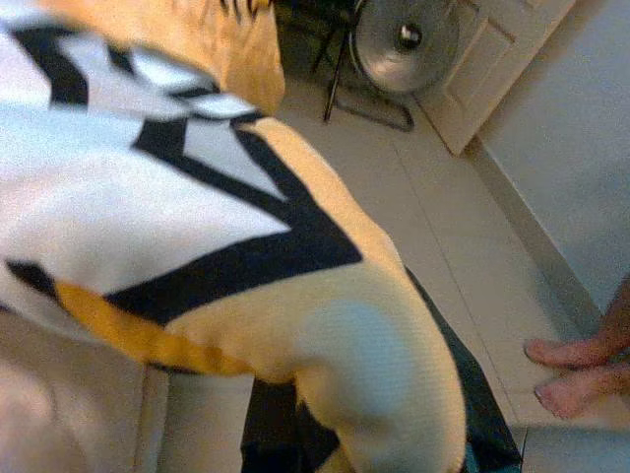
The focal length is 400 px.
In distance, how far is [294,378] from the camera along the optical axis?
0.058 m

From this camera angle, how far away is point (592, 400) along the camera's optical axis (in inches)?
36.63

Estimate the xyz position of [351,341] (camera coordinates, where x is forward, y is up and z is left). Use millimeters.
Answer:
(52, -13, -4)

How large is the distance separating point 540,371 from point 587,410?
0.127 metres

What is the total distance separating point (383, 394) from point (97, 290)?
43 millimetres

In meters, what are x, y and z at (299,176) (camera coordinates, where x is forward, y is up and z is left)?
(0.066, 0.010, 0.003)

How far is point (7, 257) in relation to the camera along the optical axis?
0.061 metres

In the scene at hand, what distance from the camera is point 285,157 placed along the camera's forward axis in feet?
0.226

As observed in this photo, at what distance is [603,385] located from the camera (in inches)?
36.63

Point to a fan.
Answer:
(404,40)

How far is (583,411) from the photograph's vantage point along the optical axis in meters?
0.939

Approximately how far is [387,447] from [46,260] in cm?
5.5

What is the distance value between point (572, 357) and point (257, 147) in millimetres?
1148

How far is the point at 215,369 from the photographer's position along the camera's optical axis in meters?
0.061

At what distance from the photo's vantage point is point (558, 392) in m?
0.915
